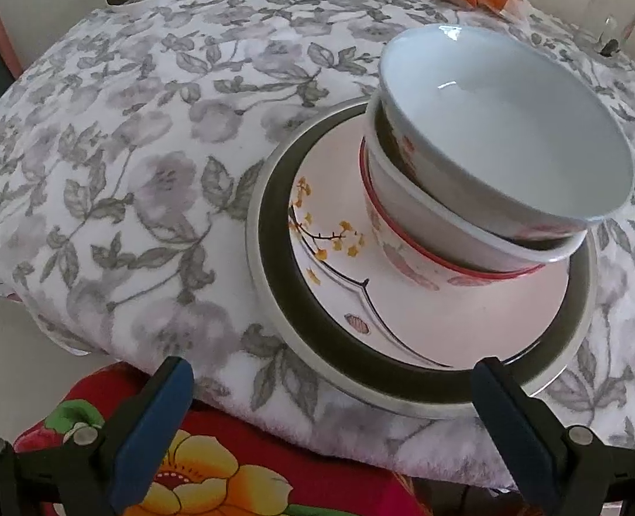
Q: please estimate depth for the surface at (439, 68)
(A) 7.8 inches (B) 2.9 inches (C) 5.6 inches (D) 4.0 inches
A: C
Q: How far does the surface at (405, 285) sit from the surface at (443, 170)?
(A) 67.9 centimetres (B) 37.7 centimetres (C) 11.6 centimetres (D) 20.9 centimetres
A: C
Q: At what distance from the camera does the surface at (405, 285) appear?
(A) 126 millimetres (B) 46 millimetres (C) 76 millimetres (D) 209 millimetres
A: D
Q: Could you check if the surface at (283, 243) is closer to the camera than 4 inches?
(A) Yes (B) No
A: B
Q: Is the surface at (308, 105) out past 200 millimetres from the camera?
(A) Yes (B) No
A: A
